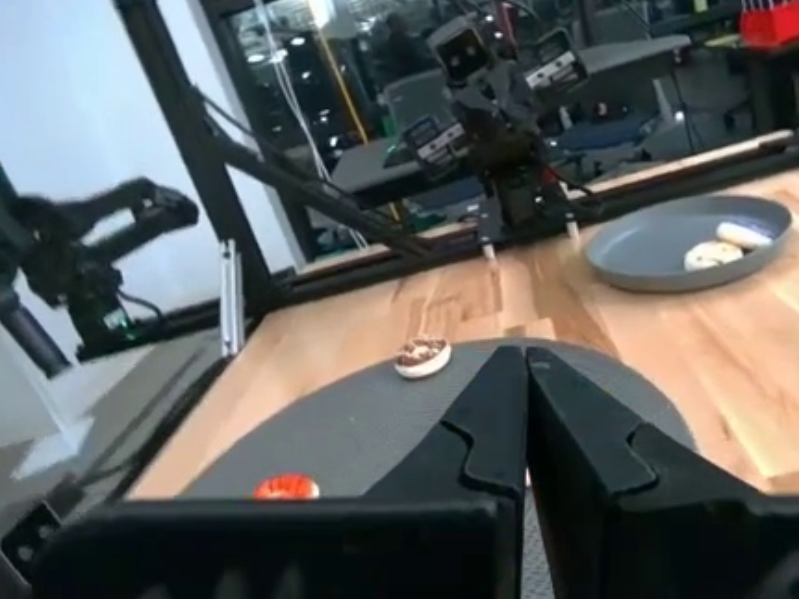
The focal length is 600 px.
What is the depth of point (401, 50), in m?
3.650
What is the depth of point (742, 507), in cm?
3.7
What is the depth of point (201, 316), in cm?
79.8
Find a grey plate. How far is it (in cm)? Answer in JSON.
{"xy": [636, 249], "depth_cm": 62.2}
